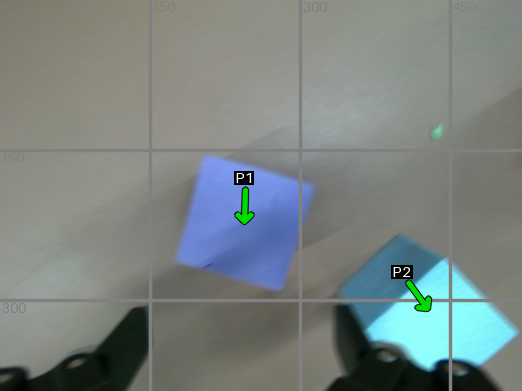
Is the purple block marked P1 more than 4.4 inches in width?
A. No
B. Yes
A.

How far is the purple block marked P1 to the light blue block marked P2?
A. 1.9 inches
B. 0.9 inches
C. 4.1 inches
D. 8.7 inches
C.

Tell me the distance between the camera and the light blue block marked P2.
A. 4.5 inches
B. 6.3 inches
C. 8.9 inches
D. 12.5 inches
B.

